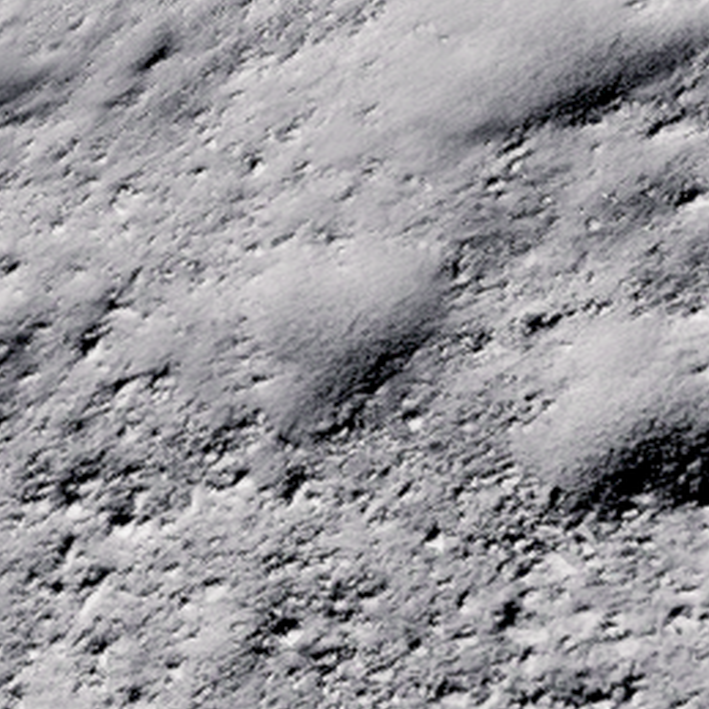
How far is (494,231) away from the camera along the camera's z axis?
4104mm

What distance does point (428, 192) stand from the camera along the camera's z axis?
4332 mm

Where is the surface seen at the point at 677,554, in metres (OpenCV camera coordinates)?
(0.99, 0.65, 3.13)

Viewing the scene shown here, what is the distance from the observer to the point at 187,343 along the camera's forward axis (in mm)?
4172

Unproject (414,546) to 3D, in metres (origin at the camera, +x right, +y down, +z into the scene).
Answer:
(0.19, 0.70, 3.34)

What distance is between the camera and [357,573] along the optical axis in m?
3.33

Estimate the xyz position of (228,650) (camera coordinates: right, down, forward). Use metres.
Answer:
(-0.48, 1.11, 3.26)

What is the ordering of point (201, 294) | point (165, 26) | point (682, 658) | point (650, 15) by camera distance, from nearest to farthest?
point (682, 658), point (201, 294), point (650, 15), point (165, 26)

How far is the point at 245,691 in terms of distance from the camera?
316cm

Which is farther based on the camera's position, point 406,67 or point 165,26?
point 165,26

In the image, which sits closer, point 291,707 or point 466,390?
point 291,707

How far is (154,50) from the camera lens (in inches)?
226

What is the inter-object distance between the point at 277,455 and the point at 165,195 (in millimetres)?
1894

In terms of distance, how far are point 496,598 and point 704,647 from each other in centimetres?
60

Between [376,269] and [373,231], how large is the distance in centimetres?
24

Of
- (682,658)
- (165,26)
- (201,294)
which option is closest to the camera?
(682,658)

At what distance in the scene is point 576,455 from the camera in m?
3.41

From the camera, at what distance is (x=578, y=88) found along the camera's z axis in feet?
14.7

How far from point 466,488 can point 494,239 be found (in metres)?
1.20

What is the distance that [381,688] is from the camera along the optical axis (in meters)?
3.07

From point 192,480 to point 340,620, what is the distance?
0.90 meters

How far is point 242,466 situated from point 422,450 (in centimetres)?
75
